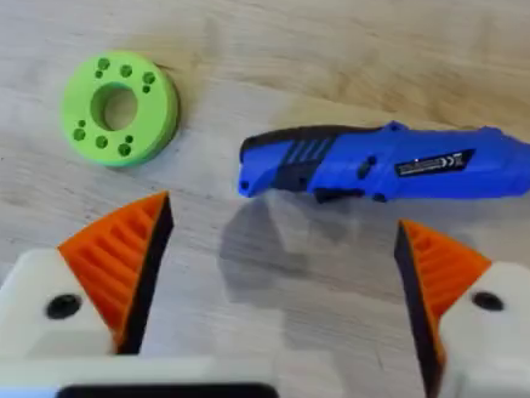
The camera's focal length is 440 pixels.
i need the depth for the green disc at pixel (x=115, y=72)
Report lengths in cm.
33.9 cm
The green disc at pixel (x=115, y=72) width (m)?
0.089 m
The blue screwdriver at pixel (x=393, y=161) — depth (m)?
0.287 m
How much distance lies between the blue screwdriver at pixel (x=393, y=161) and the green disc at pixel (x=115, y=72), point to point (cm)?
21.7 cm
